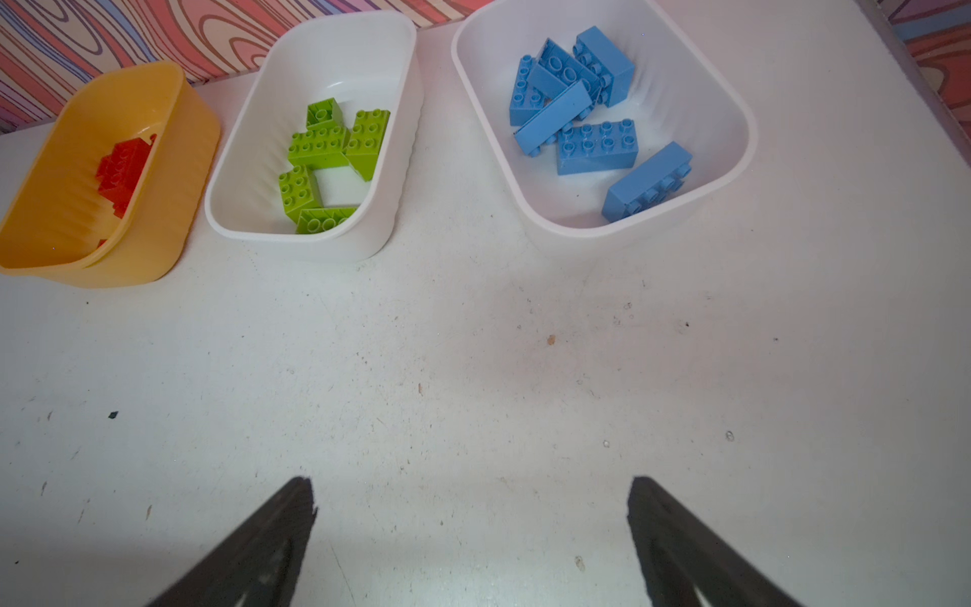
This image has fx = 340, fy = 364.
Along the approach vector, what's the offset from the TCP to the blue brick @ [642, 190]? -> approx. 19.9 centimetres
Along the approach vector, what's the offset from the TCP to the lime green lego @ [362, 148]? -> approx. 27.3 centimetres
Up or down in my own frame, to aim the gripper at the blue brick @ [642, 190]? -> up
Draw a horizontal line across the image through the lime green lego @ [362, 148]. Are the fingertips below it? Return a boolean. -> true
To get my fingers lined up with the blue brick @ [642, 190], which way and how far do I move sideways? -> 13.5 centimetres to the right
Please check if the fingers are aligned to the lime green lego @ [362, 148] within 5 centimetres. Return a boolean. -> false
